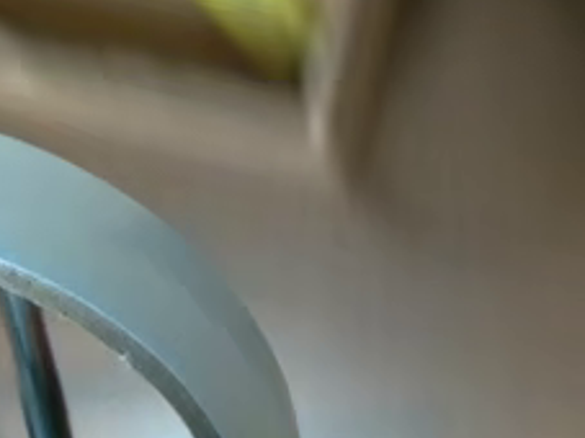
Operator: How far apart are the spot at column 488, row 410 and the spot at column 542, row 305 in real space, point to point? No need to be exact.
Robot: Around 4 centimeters.
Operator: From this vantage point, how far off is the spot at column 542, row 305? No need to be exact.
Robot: Looks like 30 centimeters.
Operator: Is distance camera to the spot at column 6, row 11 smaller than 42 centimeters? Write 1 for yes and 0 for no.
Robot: 1
